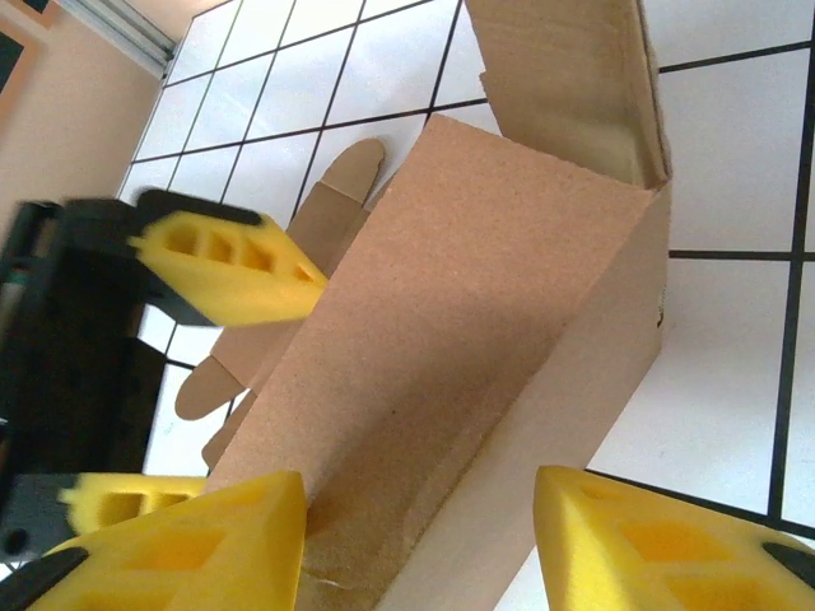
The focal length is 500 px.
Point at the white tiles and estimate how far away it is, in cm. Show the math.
Location: (725, 332)
Endpoints: (677, 491), (737, 261)
Apparent size = √((737 - 677)² + (491 - 261)²) = 238 px
Physical size ≈ 9.6 cm
Distance = focal length × physical size / apparent size = 500 × 9.6 / 238 = 20.2 cm
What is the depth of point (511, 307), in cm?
8.6
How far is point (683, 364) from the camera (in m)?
0.203
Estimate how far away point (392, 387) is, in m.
0.092
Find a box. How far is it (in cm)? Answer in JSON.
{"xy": [511, 318], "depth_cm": 8.5}
